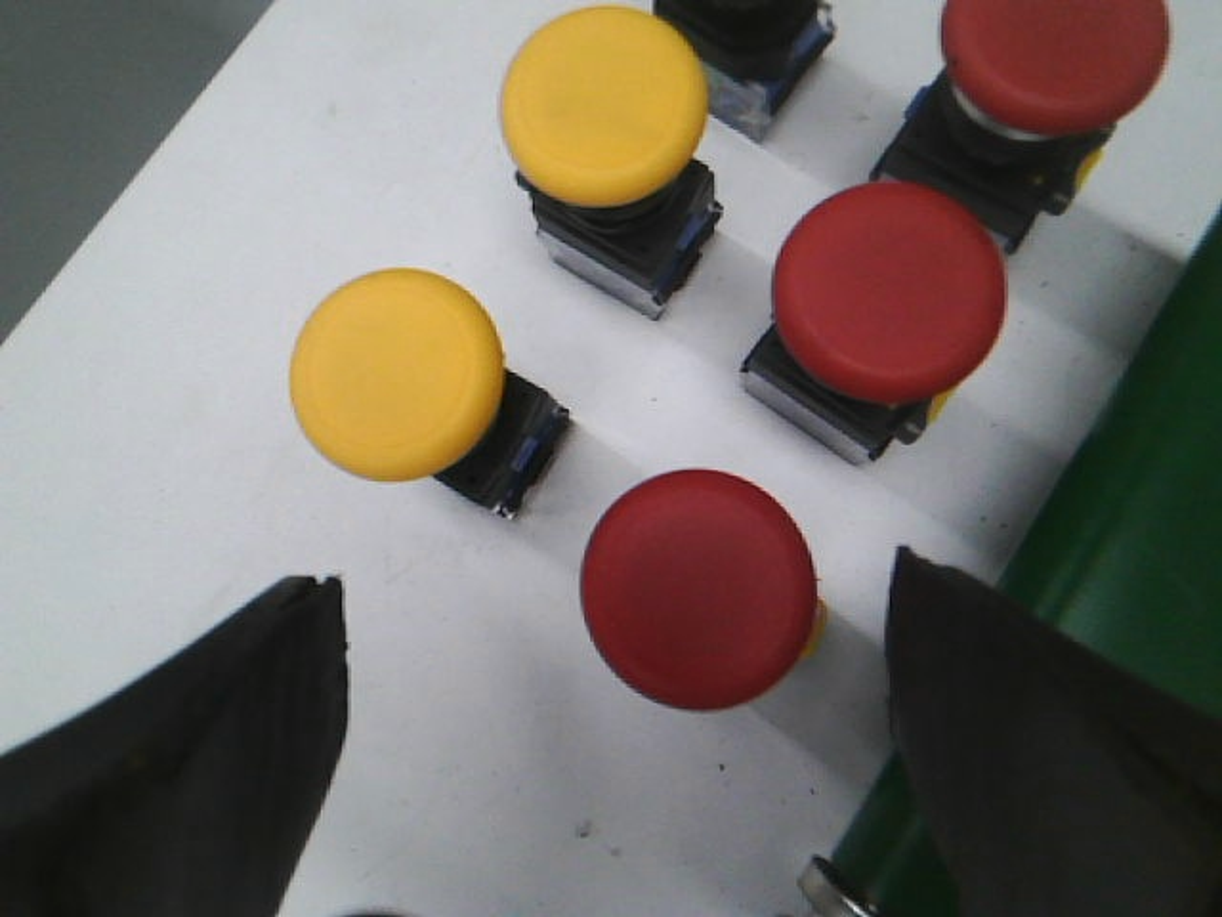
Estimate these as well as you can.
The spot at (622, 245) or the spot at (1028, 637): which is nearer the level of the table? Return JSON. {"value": "spot at (622, 245)"}
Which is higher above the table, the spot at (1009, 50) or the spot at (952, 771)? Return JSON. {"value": "spot at (952, 771)"}
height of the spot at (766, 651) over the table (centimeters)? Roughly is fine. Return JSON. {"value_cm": 7}
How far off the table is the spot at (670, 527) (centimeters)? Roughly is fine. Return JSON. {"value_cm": 7}
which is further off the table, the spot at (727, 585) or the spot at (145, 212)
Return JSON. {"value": "spot at (727, 585)"}
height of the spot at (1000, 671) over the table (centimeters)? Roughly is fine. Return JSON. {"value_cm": 13}
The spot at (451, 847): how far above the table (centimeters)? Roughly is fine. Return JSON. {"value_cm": 0}
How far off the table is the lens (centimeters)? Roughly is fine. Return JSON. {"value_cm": 23}
